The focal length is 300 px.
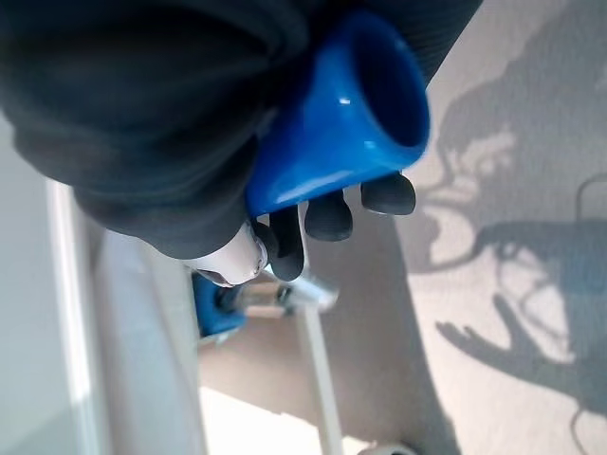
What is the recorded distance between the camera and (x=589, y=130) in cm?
42.0

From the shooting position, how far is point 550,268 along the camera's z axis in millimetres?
457

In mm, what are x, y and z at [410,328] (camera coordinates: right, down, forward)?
(242, 174, 605)

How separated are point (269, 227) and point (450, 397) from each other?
60.0 cm

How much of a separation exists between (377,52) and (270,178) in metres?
0.04

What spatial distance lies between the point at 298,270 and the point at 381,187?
5.4 centimetres

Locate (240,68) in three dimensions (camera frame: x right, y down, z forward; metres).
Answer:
(-0.009, -0.030, 0.052)

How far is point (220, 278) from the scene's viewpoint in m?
0.11

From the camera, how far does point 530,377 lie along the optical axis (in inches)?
18.78

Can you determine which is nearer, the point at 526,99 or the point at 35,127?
the point at 35,127

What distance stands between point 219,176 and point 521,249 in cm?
56.6

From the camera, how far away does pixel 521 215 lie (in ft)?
1.57

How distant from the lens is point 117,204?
62 millimetres

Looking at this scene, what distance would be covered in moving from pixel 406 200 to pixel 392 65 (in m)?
0.07

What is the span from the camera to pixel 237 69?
0.170ft

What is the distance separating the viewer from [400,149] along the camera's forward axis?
0.07 metres

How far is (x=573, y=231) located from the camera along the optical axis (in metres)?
0.44

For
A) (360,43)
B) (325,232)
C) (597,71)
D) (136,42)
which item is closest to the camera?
(136,42)

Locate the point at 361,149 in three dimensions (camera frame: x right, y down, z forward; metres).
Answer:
(0.016, -0.021, 0.068)

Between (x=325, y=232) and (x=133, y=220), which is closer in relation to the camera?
(x=133, y=220)

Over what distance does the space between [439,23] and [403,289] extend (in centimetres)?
59.5

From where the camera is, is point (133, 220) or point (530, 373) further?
point (530, 373)

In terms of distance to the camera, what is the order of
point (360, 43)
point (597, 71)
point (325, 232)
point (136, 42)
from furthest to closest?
point (597, 71)
point (325, 232)
point (360, 43)
point (136, 42)
